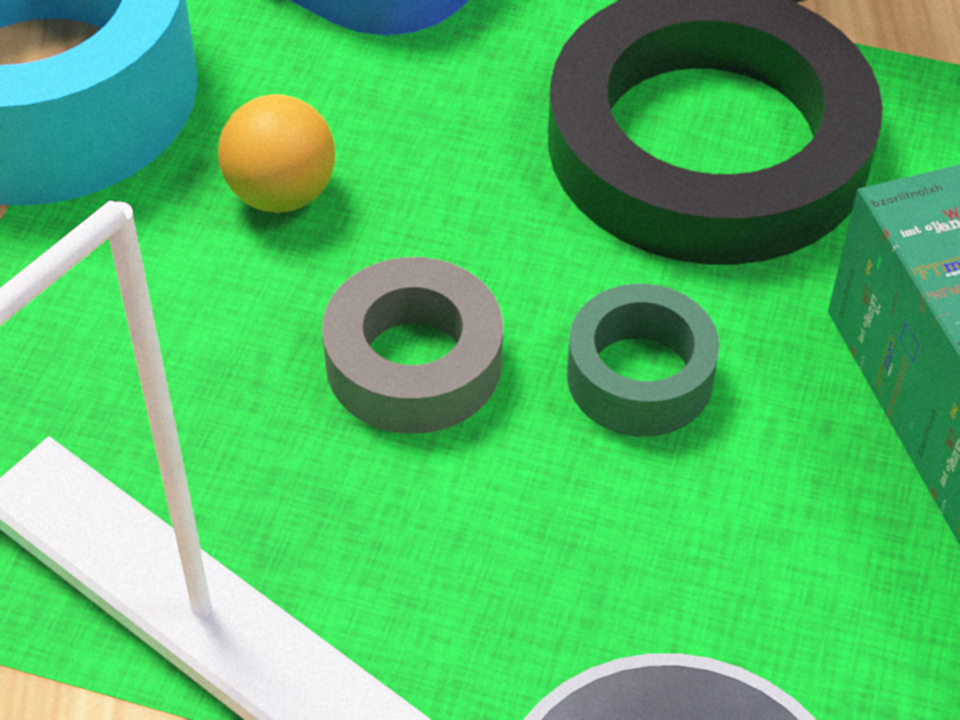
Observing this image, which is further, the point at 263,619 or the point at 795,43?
the point at 795,43

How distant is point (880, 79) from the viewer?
2.294 ft

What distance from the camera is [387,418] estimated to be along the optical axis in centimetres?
59.4

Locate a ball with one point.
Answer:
(277, 153)

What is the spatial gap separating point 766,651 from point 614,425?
8.9 centimetres

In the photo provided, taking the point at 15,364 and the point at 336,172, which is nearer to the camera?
the point at 15,364

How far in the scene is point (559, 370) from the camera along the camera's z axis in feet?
2.02

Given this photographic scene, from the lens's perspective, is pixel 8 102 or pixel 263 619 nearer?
pixel 263 619

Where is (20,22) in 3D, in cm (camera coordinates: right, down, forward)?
(-17.4, -12.8, 71.5)

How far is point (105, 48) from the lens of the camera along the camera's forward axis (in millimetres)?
636

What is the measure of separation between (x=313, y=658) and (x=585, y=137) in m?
0.21

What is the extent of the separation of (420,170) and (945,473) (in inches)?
8.44

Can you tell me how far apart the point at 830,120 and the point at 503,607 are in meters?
0.21

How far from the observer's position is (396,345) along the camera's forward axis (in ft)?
2.04

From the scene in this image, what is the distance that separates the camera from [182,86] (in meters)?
0.67

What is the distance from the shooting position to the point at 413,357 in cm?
61.8

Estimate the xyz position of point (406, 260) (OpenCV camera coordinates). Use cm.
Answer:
(-2.4, -3.3, 61.8)

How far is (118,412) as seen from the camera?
1.979 feet
